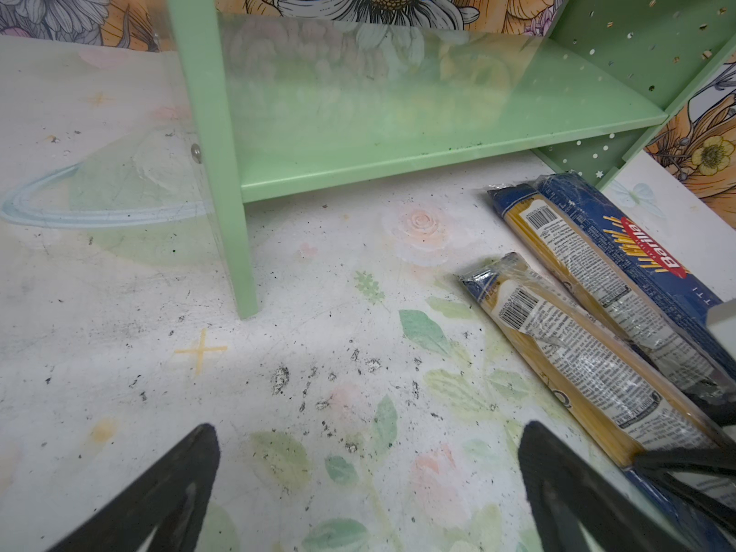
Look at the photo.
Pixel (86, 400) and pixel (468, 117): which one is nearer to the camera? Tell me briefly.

Should be pixel (86, 400).

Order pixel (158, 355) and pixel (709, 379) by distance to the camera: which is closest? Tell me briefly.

Pixel (158, 355).

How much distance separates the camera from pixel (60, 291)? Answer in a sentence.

It's roughly 226 mm from the lens.

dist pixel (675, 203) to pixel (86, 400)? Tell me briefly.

783 mm or so.

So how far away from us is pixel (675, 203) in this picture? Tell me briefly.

Roughly 513 mm from the viewpoint.

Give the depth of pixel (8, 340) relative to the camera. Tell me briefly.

Somewhere near 203 mm.

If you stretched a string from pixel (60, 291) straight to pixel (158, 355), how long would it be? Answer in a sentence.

I get 88 mm.

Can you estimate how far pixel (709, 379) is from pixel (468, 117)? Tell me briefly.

Straight line: 293 mm.

